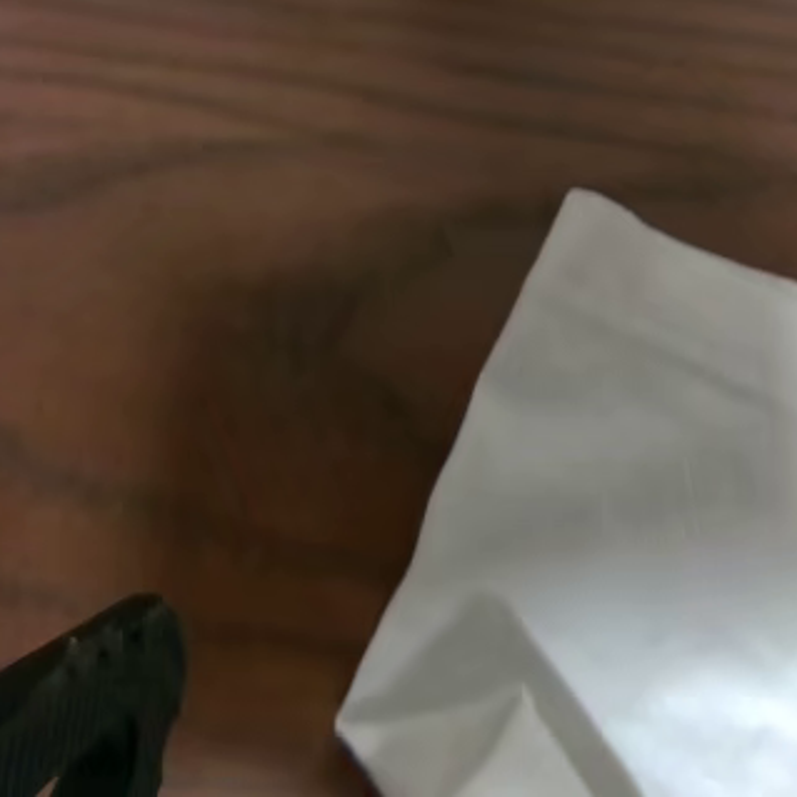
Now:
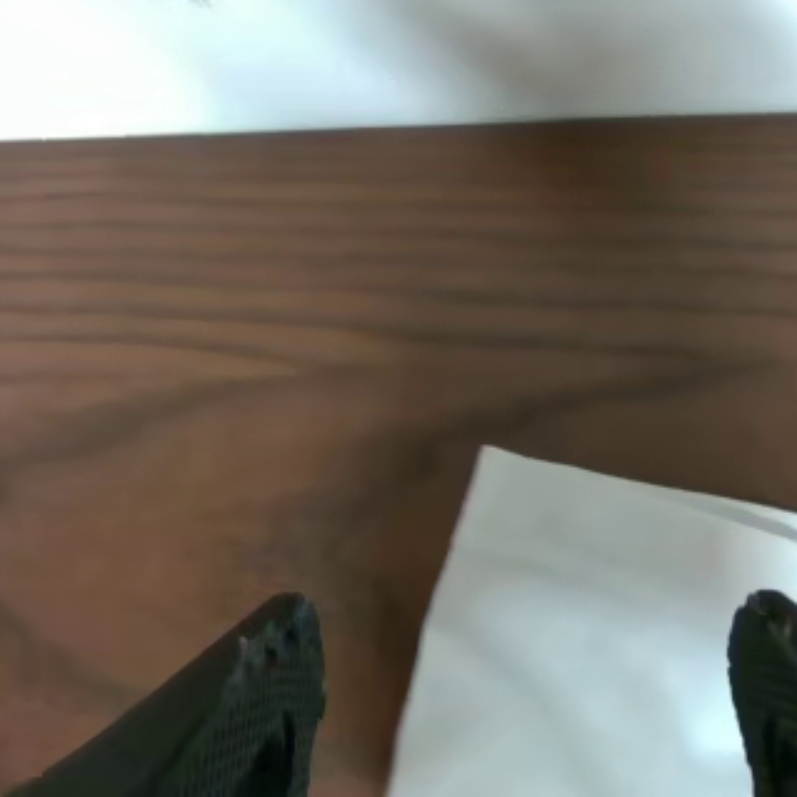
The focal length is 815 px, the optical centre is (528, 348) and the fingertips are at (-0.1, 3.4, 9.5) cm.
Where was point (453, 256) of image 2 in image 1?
[478, 24]
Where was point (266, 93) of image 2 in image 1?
out of view
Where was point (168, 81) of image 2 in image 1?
out of view
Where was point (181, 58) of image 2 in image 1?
out of view
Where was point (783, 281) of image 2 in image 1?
out of view
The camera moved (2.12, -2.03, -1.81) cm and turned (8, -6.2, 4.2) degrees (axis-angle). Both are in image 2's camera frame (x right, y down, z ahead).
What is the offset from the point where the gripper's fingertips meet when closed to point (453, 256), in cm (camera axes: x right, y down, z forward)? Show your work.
In image 1: (478, 24)
Lens distortion: small
Without the rotation = (478, 24) rotated by (-8, 6.2, -4.2) degrees = (548, 151)
Parallax in y = 151 - 256 = -105 px
Pixels from centre = 151 - 348 = -197 px
Depth = (focal length * move down - pixels from centre * move ahead) / parallax = (815 * (-2.03) - (-197) * (-1.81)) / (-105) = (-1654.45 - 356.57) / (-105) = -2011.02 / (-105) = 19.2 cm
Right of the camera = (x - centre x) * depth / focal length = (453 - 528) * 19.2 / 815 = -1.8 cm
Down from the camera = (y - centre y) * depth / focal length = (256 - 348) * 19.2 / 815 = -2.2 cm
Offset = (right, down, depth) - fingertips = (-1.8, -2.2, 19.2) - (-0.1, 3.4, 9.5) = (-1.7, -5.6, 9.7) cm
Between the fingers? no
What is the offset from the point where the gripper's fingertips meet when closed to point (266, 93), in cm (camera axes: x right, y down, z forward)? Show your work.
In image 1: out of view, so can't triangulate
Estimated depth ≈ 19.7 cm
Right of the camera = (x - centre x) * depth / focal length = (266 - 528) * 19.7 / 815 = -6.3 cm
Down from the camera = (y - centre y) * depth / focal length = (93 - 348) * 19.7 / 815 = -6.2 cm
Offset = (right, down, depth) - fingertips = (-6.3, -6.2, 19.7) - (-0.1, 3.4, 9.5) = (-6.2, -9.6, 10.2) cm
Between the fingers? no
